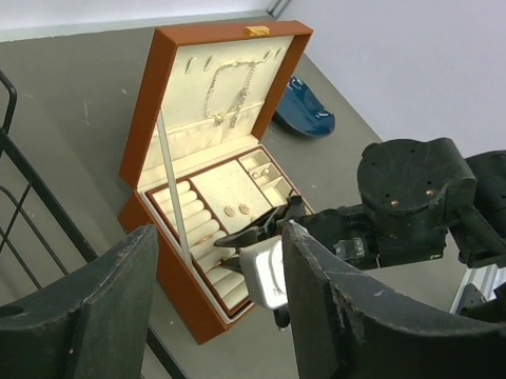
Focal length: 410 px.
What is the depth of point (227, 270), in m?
0.441
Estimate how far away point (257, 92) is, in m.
0.531
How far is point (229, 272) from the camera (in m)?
0.442
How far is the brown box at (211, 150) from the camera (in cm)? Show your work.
Physical size ≈ 32.2 cm
Opposite edges: (194, 336), (223, 23)
Apparent size = √((223 - 194)² + (336 - 23)²) = 314 px
Distance from the camera = focal length · physical size / apparent size = 410 · 32.2 / 314 = 42.0 cm
